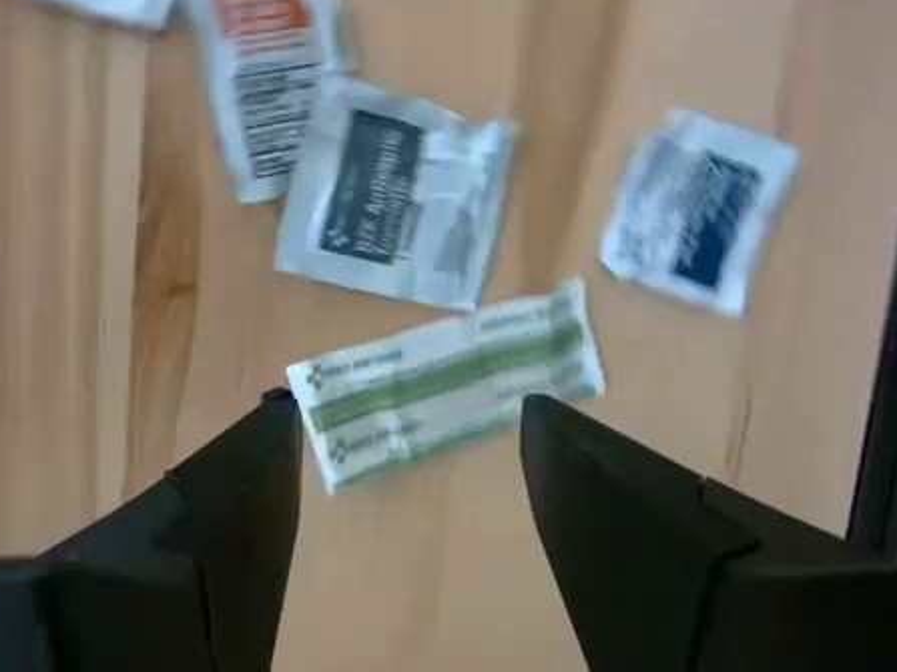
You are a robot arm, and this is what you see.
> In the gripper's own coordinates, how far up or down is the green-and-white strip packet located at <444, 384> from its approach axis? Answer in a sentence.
It's 22 mm down.
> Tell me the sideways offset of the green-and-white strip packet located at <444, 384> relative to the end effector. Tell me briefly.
Estimate: 13 mm to the right.
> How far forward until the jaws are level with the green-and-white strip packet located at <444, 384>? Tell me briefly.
62 mm ahead.
